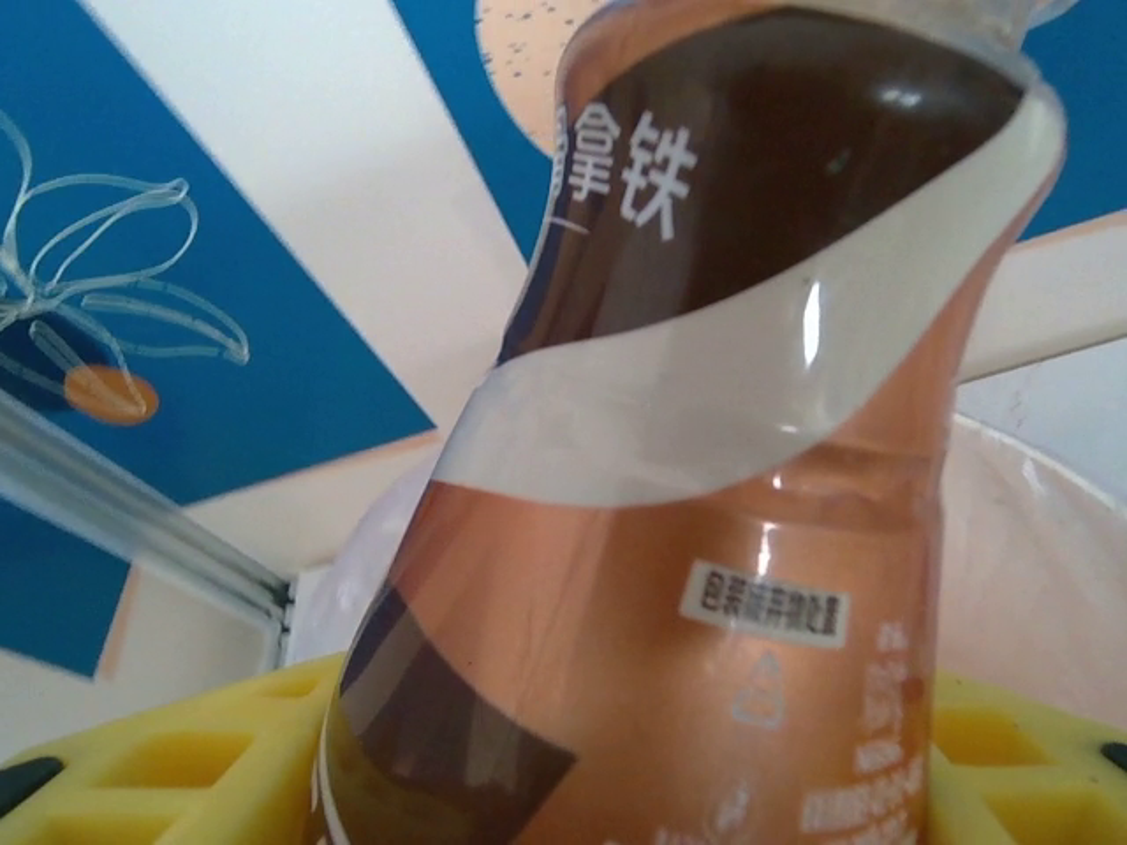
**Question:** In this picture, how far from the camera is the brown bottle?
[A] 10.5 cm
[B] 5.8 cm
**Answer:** [B] 5.8 cm

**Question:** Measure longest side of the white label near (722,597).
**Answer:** 1.4 cm

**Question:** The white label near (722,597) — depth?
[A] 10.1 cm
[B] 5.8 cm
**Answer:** [B] 5.8 cm

